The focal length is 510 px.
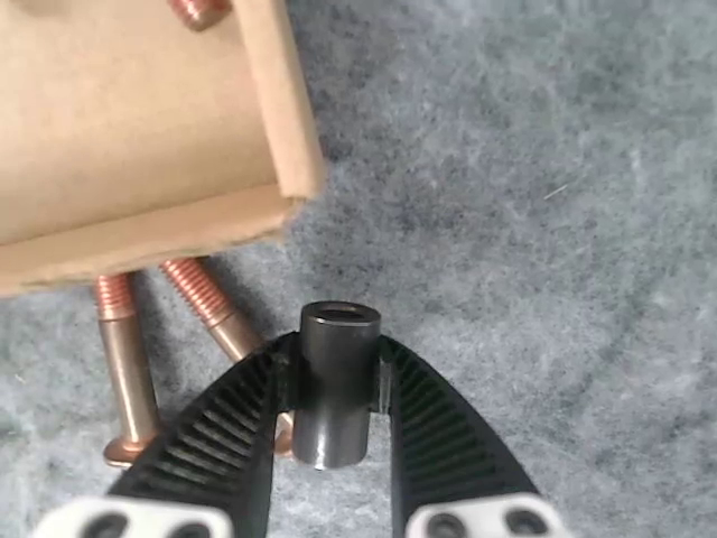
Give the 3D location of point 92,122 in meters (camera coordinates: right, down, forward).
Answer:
(-0.064, -0.035, 0.125)

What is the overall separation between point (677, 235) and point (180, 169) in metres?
0.12

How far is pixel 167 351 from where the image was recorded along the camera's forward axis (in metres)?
0.14

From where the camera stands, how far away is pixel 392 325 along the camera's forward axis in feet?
0.46

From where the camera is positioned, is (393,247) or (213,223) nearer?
(213,223)

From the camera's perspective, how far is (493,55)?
0.382 ft

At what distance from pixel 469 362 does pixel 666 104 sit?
7.9 cm

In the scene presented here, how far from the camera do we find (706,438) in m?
0.14

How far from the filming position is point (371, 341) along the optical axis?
11.6 cm

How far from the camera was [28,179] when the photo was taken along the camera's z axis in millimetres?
130

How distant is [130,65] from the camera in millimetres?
120

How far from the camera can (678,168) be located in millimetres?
121

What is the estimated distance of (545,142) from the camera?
0.399ft

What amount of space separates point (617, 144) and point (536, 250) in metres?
0.03

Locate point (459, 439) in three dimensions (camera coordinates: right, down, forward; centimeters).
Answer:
(1.9, 3.2, 9.3)

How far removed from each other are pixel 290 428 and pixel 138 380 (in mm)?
43

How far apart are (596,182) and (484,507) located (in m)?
0.08

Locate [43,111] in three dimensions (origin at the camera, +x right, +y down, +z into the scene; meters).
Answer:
(-0.076, -0.038, 0.125)

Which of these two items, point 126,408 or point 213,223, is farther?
point 126,408

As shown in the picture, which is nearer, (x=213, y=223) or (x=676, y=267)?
(x=213, y=223)

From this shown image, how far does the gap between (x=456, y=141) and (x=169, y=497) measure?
0.10 meters
